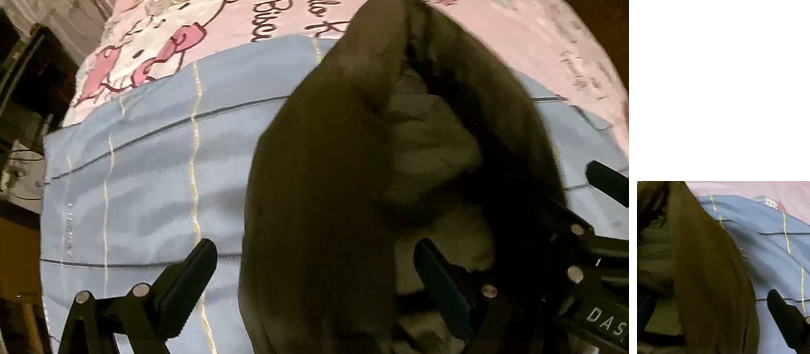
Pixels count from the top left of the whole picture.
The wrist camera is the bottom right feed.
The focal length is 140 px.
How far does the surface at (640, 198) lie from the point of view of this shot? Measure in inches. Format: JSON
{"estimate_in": 5.5}
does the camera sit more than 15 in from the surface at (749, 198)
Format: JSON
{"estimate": false}
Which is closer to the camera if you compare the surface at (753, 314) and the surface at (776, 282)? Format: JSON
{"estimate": "surface at (753, 314)"}
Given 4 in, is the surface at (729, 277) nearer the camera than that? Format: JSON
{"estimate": false}
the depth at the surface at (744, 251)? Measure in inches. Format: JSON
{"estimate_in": 10.2}
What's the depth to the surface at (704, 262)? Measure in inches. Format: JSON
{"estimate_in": 4.9}
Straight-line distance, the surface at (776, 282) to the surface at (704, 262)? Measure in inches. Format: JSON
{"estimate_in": 6.5}
